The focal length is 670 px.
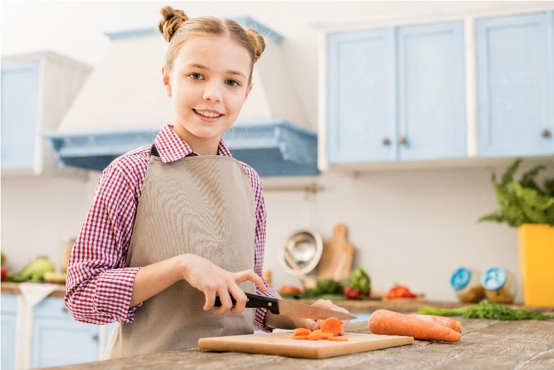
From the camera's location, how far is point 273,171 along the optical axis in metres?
3.88

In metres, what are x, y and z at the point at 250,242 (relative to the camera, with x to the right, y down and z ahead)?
(-0.05, 0.12, 1.35)

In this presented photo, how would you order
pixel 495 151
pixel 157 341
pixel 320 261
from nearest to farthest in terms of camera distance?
pixel 157 341 < pixel 495 151 < pixel 320 261

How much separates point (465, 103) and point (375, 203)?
80 cm

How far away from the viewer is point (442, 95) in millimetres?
3219

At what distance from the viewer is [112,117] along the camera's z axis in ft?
12.5

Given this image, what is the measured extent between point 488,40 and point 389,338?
7.71ft

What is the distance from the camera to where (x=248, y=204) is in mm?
1365

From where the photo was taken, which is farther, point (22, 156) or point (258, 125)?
point (22, 156)

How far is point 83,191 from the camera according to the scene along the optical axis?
4.41 meters

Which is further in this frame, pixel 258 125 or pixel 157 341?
pixel 258 125

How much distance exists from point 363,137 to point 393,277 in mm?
828

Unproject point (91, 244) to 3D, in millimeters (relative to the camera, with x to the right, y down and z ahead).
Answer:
(-324, 104, 1166)

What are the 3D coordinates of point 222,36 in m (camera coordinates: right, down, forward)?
(-0.11, -0.29, 1.31)

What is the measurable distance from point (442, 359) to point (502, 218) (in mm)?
2230

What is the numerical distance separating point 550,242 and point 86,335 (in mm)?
2349

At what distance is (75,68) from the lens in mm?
4301

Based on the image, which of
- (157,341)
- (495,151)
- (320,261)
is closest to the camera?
(157,341)

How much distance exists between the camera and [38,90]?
4070mm

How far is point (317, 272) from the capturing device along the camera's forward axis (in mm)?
3715

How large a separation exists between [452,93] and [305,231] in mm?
1135

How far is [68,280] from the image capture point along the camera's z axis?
115cm
